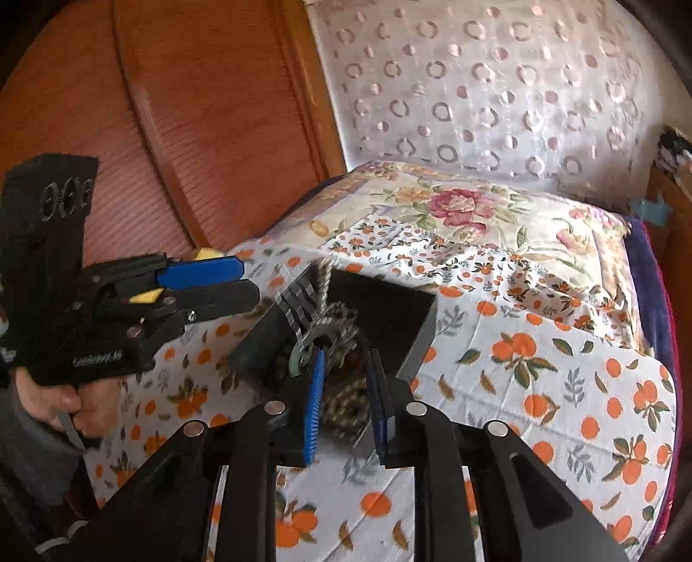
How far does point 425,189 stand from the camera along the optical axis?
1.056 m

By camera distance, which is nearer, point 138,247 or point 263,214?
point 138,247

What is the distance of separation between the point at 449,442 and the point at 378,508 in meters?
0.134

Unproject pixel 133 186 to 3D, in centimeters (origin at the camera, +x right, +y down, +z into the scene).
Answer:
(-66.6, -33.2, 59.2)

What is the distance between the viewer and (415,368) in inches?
7.77

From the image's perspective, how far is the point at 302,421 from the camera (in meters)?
0.076

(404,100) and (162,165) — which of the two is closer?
(162,165)

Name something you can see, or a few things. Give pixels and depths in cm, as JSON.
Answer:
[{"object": "black open box", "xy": [389, 311], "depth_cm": 23.0}, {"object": "wooden panel", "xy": [195, 130], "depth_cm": 67.6}, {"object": "orange-print cloth", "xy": [541, 389], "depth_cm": 16.7}]

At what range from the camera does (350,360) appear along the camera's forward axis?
211 millimetres

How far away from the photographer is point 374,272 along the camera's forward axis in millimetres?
316

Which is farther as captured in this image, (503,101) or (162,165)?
(503,101)

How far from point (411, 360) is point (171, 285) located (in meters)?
0.172

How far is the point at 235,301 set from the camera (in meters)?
0.135

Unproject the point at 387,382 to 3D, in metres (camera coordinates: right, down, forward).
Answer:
(0.016, 0.034, 0.096)

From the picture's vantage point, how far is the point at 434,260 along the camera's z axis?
0.696 metres

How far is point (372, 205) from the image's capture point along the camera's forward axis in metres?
1.000

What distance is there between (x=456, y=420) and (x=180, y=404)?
27.3cm

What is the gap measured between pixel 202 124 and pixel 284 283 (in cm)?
78.1
